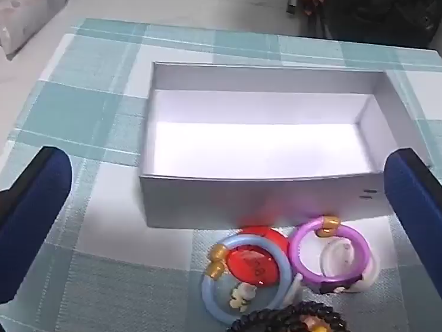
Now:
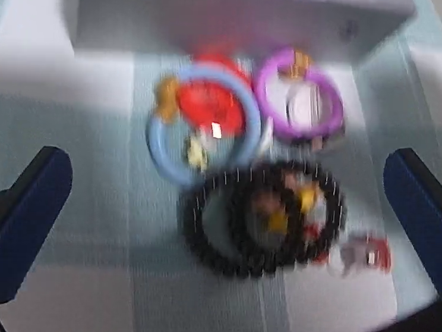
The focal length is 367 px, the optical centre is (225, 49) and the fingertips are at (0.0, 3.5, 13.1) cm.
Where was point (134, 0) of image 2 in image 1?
[189, 194]
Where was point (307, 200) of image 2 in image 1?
out of view
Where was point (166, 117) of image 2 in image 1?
[215, 275]
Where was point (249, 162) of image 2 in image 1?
[280, 305]
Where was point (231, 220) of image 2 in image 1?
out of view
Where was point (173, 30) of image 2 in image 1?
[222, 211]
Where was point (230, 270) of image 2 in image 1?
out of view
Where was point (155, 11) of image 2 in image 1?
[207, 200]
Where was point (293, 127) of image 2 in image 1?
[323, 275]
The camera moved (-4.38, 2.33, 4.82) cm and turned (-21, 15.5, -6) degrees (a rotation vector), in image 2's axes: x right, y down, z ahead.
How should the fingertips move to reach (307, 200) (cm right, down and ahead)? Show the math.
In image 1: out of view, so can't triangulate
Depth ≈ 14.6 cm
Right of the camera ≈ 3.5 cm
Down from the camera ≈ 6.5 cm
From the fingertips = (right, down, depth) − fingertips = (3.5, 6.5, 14.6) − (0.0, 3.5, 13.1) = (3.5, 3.0, 1.5) cm
Between the fingers? no
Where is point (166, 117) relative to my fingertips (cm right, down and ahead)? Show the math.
In image 1: (215, 275)
Lens distortion: large, but it mostly cancels out here
Without the rotation = (215, 275) rotated by (21, -15.5, 6) degrees = (105, 117)
Parallax in x = 105 − 166 = -61 px
Pixels from centre = 105 − 225 = -120 px
Depth = (focal length × move right − pixels from centre × move ahead) ÷ parallax = (367 × (-4.38) − (-120) × 4.82) ÷ (-61) = (-1607.46 − (-578.4)) ÷ (-61) = -1029.06 ÷ (-61) = 16.9 cm
Right of the camera = (x − centre x) × depth ÷ focal length = (166 − 225) × 16.9 ÷ 367 = -2.7 cm
Down from the camera = (y − centre y) × depth ÷ focal length = (117 − 49) × 16.9 ÷ 367 = 3.1 cm
From the fingertips = (right, down, depth) − fingertips = (-2.7, 3.1, 16.9) − (0.0, 3.5, 13.1) = (-2.7, -0.4, 3.8) cm
Between the fingers? no
